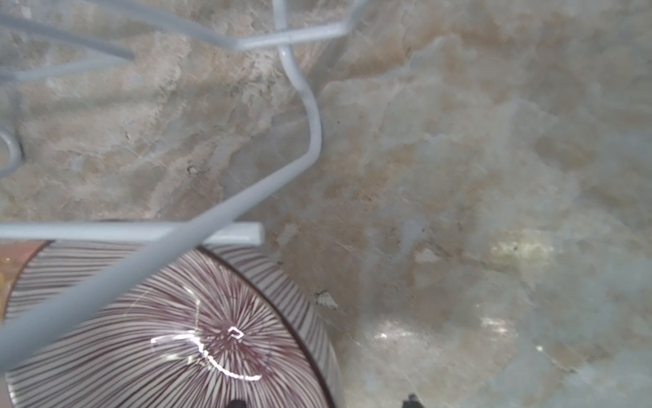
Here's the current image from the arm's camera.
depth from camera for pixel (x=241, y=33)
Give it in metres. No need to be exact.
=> 0.12 m
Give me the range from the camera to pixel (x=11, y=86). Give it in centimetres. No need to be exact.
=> 16 cm
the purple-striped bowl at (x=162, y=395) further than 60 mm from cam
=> yes
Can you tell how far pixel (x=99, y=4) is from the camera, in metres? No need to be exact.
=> 0.14 m
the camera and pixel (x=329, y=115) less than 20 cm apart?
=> yes
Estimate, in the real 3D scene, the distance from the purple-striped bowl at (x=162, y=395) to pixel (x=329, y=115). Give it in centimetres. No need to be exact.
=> 12 cm
